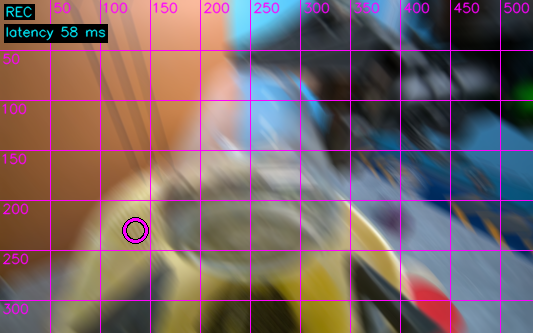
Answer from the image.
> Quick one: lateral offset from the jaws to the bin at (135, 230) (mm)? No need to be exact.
141 millimetres to the left
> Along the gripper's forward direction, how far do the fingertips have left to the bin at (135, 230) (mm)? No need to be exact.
93 millimetres
